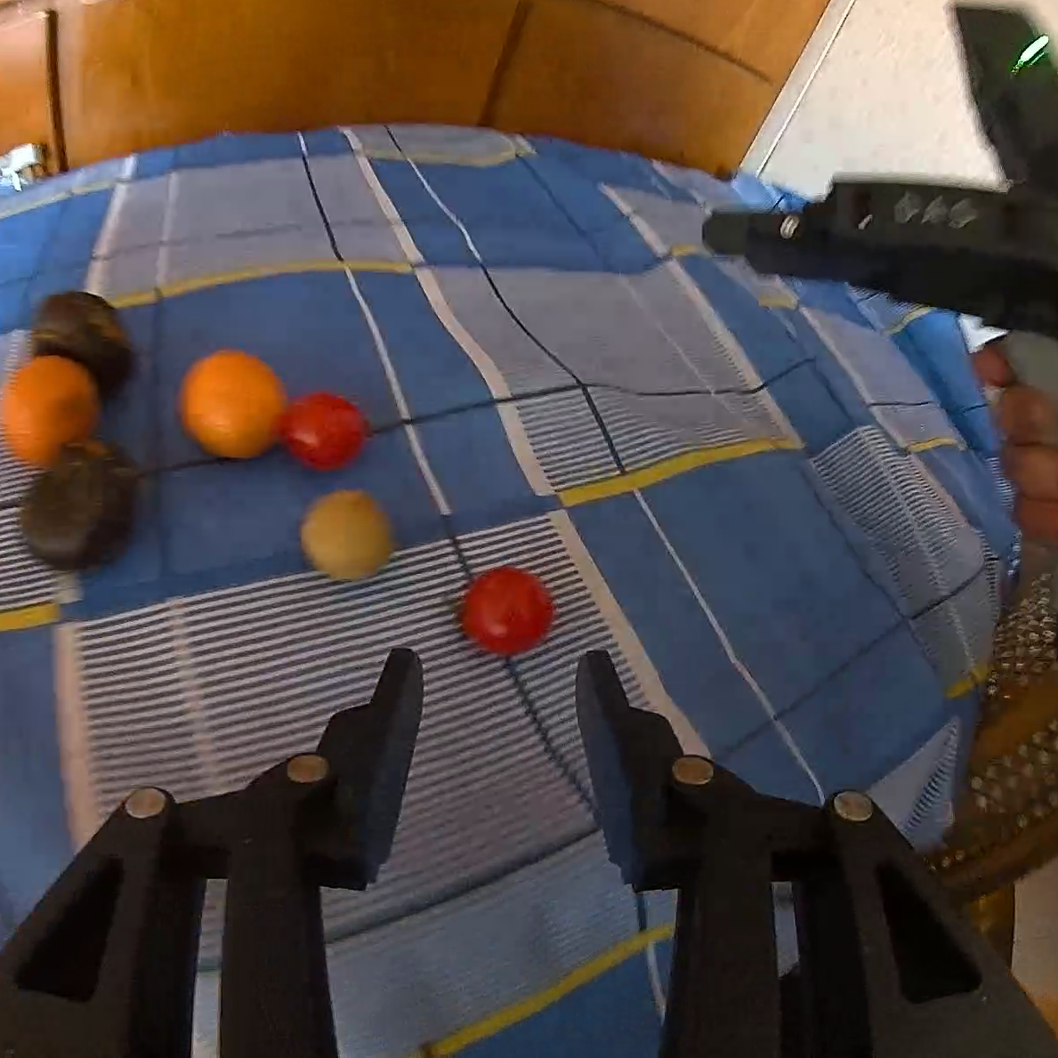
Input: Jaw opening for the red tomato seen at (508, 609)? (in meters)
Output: 0.03 m
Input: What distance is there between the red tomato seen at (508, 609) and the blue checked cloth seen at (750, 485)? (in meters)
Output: 0.15 m
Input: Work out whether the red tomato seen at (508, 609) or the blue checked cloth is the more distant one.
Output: The blue checked cloth
